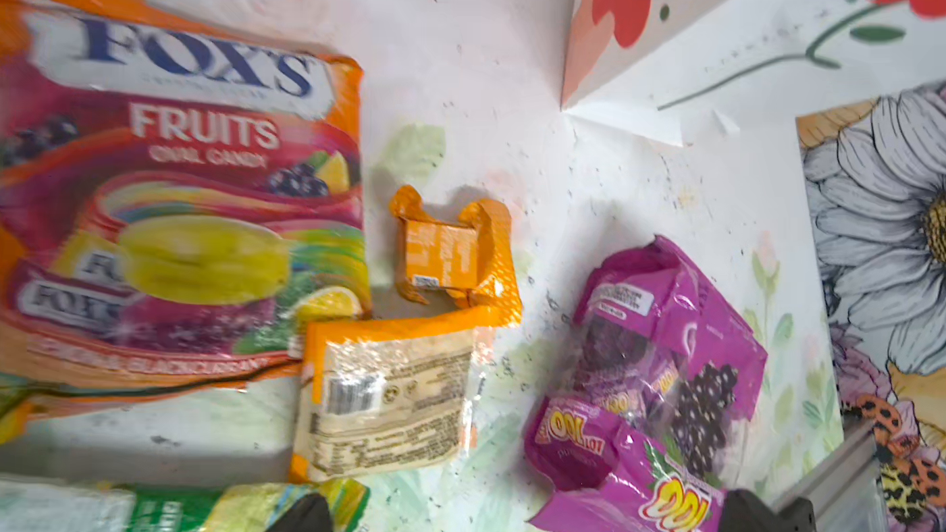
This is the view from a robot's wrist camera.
<question>Would rotating the camera to the right push the purple grape packet at pixel [647, 404] further from the centre of view?</question>
<answer>No.</answer>
<question>Pushed sideways the short way to the frame's border, which border does the purple grape packet at pixel [647, 404] hit, right or left?</question>
<answer>Right.</answer>
